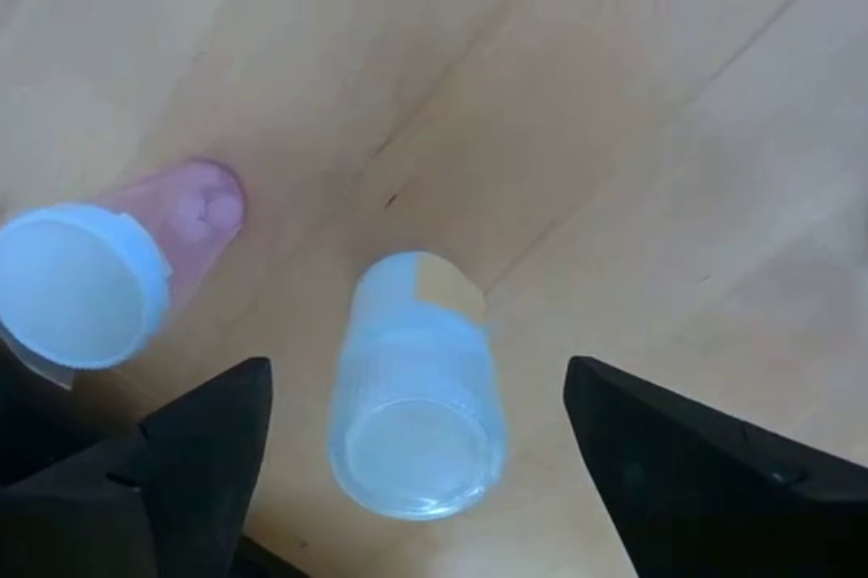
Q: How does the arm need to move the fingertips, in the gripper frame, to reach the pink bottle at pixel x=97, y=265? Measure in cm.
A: 5.2 centimetres to the left, 3.2 centimetres up, 2.0 centimetres back
